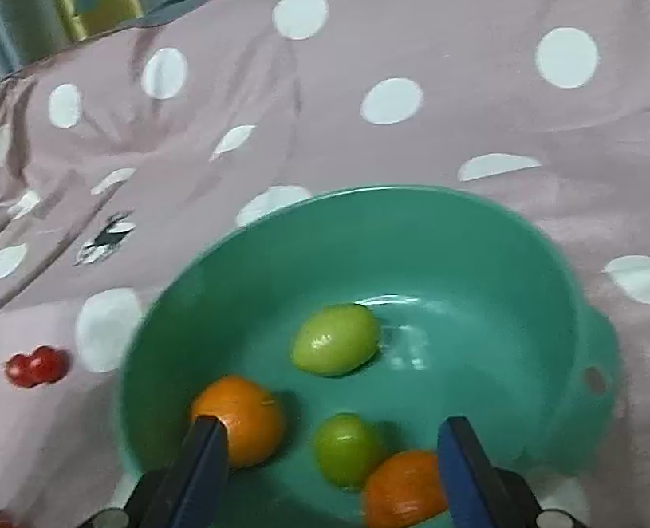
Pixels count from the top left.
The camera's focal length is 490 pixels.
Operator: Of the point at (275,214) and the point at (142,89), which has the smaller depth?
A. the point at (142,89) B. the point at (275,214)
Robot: B. the point at (275,214)
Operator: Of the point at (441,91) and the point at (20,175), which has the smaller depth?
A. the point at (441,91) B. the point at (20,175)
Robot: A. the point at (441,91)
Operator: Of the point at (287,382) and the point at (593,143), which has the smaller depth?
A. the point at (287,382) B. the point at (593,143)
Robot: A. the point at (287,382)
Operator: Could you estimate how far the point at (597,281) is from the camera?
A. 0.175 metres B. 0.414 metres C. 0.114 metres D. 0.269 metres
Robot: D. 0.269 metres
